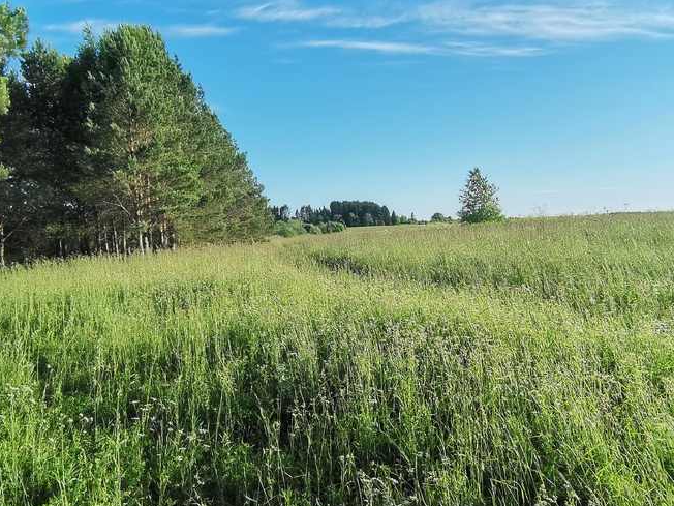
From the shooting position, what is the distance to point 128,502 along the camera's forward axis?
2.97 m

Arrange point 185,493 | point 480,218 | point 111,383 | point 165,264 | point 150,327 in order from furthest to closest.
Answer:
point 480,218, point 165,264, point 150,327, point 111,383, point 185,493

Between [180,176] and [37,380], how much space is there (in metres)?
16.9

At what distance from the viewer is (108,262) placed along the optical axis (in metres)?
11.8

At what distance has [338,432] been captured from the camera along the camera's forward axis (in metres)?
3.39

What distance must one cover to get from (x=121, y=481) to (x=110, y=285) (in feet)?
19.8

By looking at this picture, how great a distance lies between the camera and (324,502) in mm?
2950

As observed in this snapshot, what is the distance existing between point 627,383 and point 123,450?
394 centimetres

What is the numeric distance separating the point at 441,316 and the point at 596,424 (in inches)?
96.5

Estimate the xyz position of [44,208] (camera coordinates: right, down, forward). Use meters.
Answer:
(-13.80, -2.03, 21.26)

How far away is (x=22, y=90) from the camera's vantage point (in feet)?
69.3

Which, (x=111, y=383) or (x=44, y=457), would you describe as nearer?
(x=44, y=457)

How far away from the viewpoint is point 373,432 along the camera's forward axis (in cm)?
328

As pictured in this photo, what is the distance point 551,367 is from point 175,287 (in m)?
6.65

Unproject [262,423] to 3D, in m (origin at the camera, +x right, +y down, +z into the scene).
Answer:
(-0.66, 1.49, 3.87)

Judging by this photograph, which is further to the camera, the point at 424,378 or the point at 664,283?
the point at 664,283

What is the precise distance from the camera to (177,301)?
729 centimetres

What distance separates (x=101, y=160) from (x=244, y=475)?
60.0ft

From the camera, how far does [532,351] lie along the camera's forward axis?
395 centimetres

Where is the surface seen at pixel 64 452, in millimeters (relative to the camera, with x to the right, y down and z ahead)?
(-2052, 1510, 3332)

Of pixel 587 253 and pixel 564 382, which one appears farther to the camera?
pixel 587 253

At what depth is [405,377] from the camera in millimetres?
3768

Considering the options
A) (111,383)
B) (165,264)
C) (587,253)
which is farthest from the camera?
(165,264)
